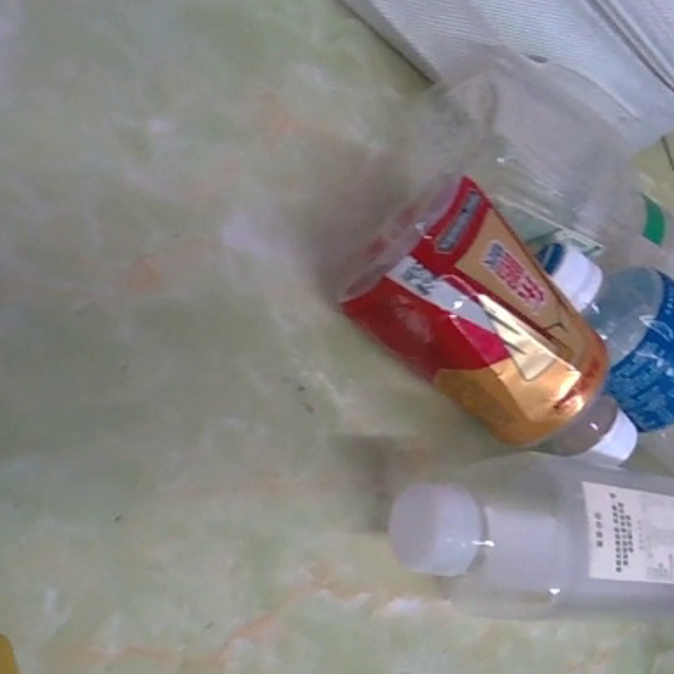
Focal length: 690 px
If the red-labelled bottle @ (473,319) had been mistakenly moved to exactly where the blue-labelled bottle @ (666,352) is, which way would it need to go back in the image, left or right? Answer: Left.
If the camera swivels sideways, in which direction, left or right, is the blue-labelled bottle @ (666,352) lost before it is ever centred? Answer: Left.
